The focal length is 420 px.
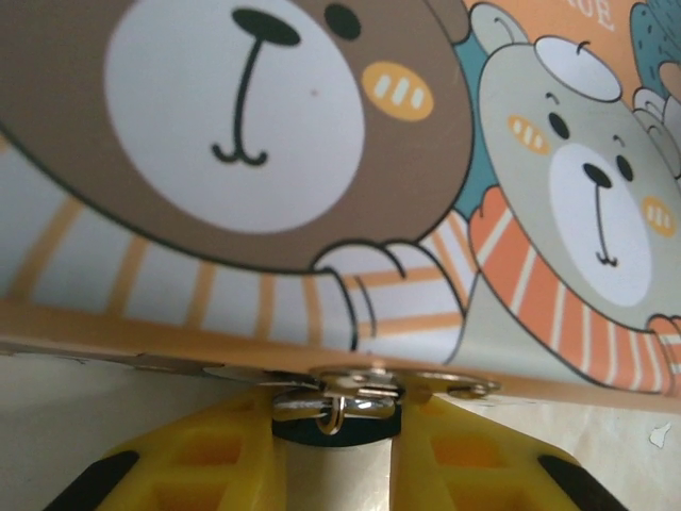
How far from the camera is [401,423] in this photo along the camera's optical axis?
0.251 ft

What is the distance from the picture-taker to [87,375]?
0.086 m

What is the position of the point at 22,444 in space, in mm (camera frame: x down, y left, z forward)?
(35, 59, 79)

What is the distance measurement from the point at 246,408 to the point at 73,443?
0.035 metres

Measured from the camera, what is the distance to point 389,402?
7.8 centimetres

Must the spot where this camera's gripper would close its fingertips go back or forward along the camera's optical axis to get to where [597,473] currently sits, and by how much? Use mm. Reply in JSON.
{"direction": "forward", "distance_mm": 46}

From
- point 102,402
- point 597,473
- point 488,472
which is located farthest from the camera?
point 597,473

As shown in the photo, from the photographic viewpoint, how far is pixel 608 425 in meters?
0.149

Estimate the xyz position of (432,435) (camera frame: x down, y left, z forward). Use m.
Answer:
(0.030, -0.017, 0.070)

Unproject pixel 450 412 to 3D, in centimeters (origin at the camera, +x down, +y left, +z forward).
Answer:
(2.9, -2.2, 7.8)

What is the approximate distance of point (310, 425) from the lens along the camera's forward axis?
8.6 cm

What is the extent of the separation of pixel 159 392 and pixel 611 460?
0.496ft

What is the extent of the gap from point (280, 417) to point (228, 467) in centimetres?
1.9

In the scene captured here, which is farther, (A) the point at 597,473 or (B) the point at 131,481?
(A) the point at 597,473

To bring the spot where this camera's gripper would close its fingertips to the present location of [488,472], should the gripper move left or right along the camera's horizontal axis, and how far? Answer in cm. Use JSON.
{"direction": "right", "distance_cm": 2.2}

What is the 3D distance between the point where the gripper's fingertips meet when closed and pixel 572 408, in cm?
9.8

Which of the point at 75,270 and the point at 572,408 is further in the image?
the point at 572,408

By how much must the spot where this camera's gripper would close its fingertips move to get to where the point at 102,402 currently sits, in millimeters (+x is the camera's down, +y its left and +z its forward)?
(-4, 49, -8)

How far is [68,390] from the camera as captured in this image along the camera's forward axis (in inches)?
3.32

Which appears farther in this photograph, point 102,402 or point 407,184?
point 102,402

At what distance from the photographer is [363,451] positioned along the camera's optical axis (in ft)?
0.349

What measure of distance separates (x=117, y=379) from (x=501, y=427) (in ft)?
0.253

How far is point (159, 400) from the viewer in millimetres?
91

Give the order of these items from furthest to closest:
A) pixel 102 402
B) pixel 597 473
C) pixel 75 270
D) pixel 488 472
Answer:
pixel 597 473 → pixel 102 402 → pixel 488 472 → pixel 75 270

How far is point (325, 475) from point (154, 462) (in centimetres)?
5.1

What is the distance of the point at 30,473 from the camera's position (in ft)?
0.256
